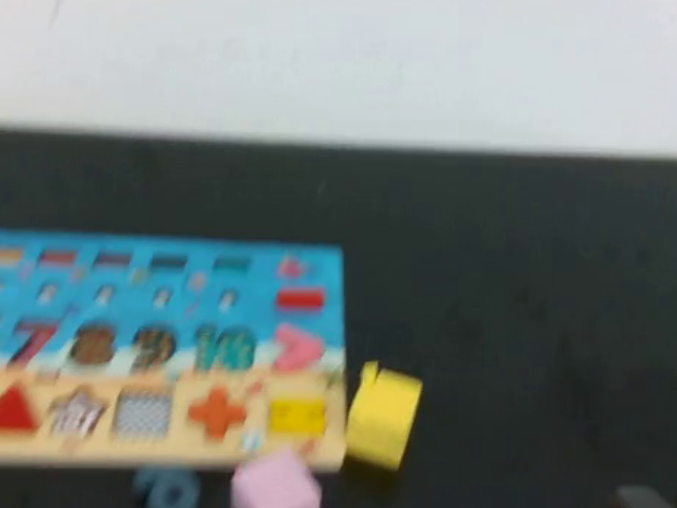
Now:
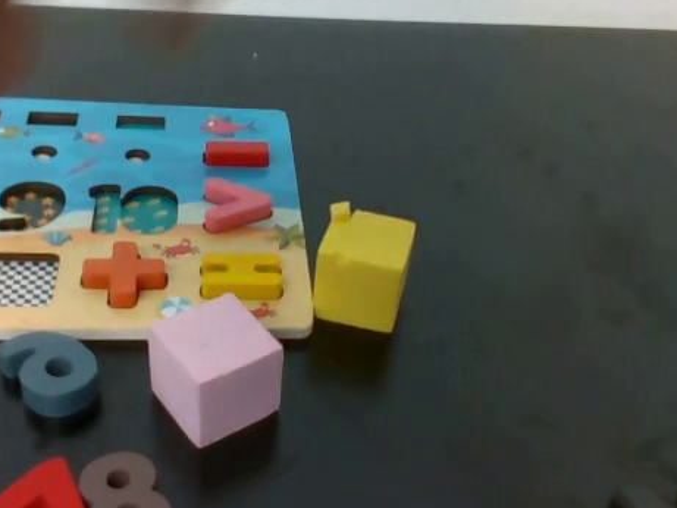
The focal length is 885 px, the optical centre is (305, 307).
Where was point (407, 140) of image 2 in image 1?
[433, 279]
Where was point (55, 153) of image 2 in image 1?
[170, 294]
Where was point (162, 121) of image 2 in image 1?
[247, 262]
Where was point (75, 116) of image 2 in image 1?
[185, 258]
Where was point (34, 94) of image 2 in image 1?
[153, 233]
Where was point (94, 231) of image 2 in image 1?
[197, 368]
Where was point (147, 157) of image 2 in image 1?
[236, 299]
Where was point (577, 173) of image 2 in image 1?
[564, 316]
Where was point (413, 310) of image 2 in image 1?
[418, 445]
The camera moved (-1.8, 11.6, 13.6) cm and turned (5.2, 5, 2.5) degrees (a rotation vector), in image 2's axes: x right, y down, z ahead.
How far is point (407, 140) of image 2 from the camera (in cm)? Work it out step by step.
Same point in image 1: (433, 279)
Lens distortion: small
With the camera's turn undone = (433, 279) rotated by (-5.2, -5, -2.5) degrees = (355, 355)
Disparity in y = 355 − 140 = 215 px
Pixels from centre = 355 − 307 = 48 px
Depth = (focal length × move down − pixels from centre × move ahead) ÷ disparity = (885 × 11.6 − 48 × 13.6) ÷ 215 = (10266 − 652.8) ÷ 215 = 9613.2 ÷ 215 = 44.7 cm
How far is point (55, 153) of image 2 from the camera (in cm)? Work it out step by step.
Same point in image 1: (170, 294)
Lens distortion: small
With the camera's turn undone = (170, 294) rotated by (-5.2, -5, -2.5) degrees = (90, 383)
Disparity in y = 383 − 153 = 230 px
Pixels from centre = 383 − 307 = 76 px
Depth = (focal length × move down − pixels from centre × move ahead) ÷ disparity = (885 × 11.6 − 76 × 13.6) ÷ 230 = (10266 − 1033.6) ÷ 230 = 9232.4 ÷ 230 = 40.1 cm
